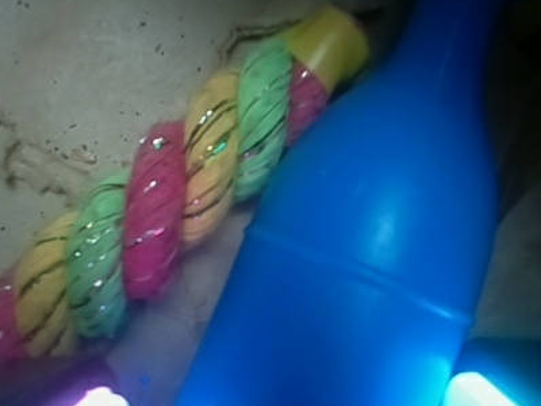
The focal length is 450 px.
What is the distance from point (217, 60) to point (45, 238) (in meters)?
0.045

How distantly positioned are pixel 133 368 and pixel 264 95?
2.12 inches

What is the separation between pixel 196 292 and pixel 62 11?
57 mm

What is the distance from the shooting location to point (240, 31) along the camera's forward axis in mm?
88

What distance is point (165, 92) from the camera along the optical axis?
84 millimetres

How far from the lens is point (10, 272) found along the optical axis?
7.3 cm

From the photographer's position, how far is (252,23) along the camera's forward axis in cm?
8.8

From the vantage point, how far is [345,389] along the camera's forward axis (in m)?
0.063

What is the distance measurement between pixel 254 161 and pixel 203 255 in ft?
0.065

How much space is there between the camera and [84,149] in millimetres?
80

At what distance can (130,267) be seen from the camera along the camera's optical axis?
0.072 metres

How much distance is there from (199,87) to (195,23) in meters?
0.013

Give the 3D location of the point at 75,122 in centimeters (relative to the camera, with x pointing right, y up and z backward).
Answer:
(-3.5, 1.4, -8.0)

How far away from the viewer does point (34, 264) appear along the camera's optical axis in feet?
0.235

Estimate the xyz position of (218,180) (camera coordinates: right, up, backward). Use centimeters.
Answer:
(-0.9, 0.4, -7.4)

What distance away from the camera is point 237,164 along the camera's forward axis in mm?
75

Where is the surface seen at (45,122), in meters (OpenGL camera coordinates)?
(-0.040, 0.014, -0.079)
